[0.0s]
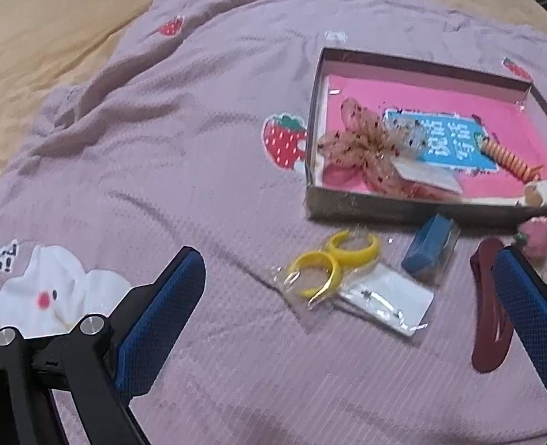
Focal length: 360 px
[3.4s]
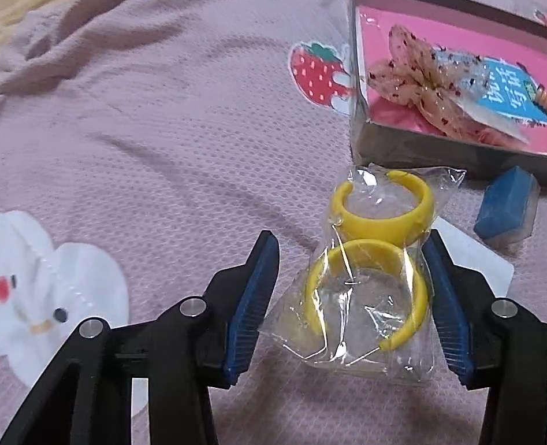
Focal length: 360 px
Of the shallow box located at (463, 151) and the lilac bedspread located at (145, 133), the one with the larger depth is the lilac bedspread.
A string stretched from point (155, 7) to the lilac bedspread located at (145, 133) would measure 13.5 cm.
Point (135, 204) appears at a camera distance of 19.8 cm.
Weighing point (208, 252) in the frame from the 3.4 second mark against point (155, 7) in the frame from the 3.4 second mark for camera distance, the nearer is point (208, 252) in the frame from the 3.4 second mark.
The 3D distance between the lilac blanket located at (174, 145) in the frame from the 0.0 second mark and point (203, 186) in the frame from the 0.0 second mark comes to 6.4 cm.
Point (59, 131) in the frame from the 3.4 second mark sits 21.9 cm from the camera.
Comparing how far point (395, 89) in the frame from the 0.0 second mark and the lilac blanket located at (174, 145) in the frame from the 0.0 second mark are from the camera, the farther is point (395, 89) in the frame from the 0.0 second mark.
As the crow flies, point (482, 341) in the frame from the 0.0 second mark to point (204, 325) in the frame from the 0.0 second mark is 19.6 cm.
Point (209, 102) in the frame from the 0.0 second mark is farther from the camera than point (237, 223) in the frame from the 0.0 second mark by 7.3 cm.
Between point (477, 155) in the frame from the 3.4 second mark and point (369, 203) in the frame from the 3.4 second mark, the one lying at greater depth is point (477, 155) in the frame from the 3.4 second mark.
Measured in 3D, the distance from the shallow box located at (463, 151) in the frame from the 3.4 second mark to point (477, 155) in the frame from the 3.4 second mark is 1.1 cm.
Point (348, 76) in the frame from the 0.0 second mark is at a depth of 40.9 cm.
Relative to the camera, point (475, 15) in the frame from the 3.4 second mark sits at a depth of 29.9 cm.
